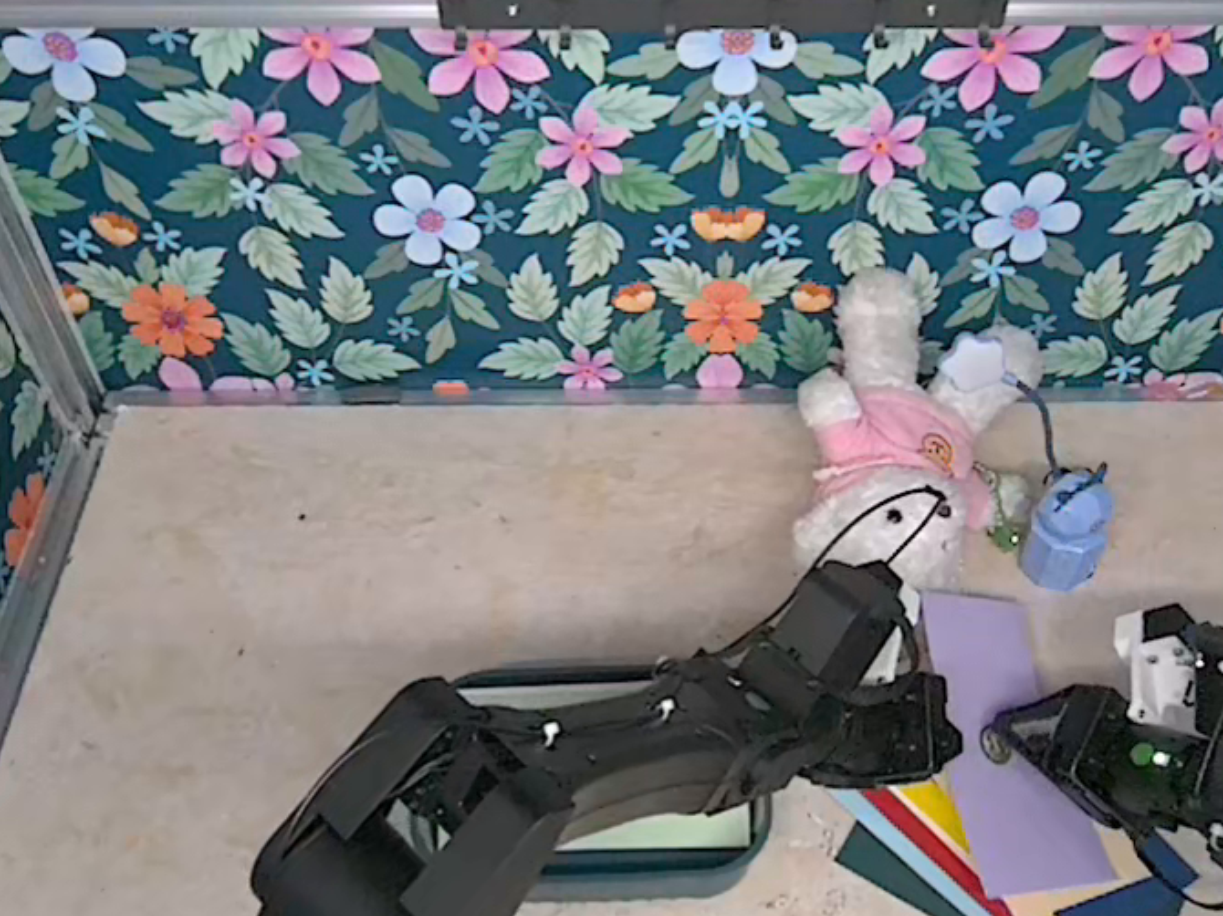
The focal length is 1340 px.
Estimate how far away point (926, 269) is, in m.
1.16
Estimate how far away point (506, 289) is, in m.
1.18
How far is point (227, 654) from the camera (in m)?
1.06
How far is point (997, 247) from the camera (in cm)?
114.3
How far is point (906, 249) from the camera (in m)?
1.14
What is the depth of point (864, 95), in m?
1.03
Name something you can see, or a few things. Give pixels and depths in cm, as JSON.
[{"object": "blue faceted toy figure", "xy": [1074, 510], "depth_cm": 103.0}]
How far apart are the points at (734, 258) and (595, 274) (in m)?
0.12
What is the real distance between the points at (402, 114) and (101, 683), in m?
0.50
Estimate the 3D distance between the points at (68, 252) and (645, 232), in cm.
49.2
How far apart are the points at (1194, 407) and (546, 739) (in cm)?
86.1
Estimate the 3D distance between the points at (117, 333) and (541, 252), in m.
0.40
